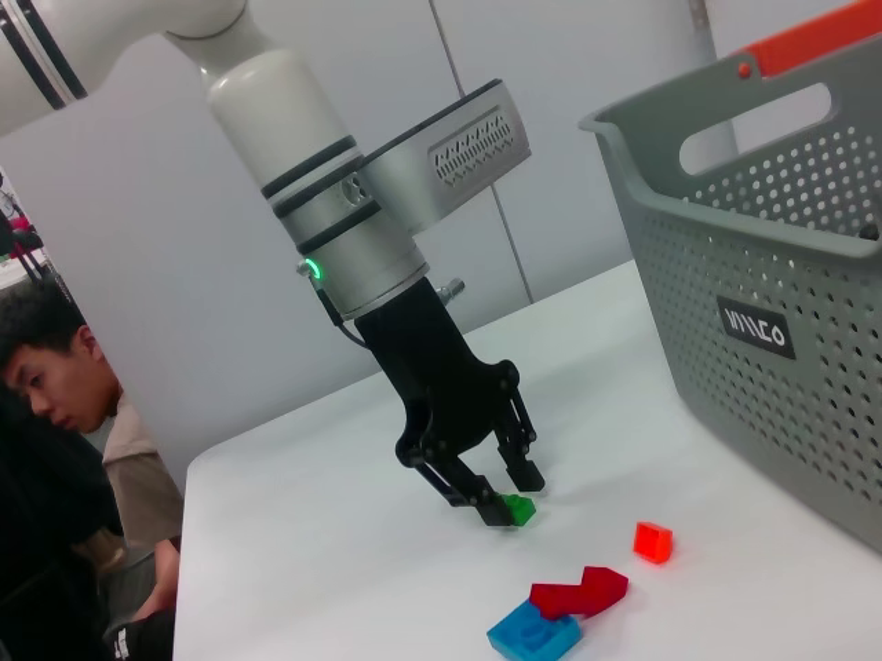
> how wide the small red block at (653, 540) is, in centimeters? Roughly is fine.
2 centimeters
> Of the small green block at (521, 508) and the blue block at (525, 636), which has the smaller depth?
the blue block
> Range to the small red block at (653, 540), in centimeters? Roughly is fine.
43 centimeters
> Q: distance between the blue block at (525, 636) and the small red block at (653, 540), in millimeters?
84 millimeters
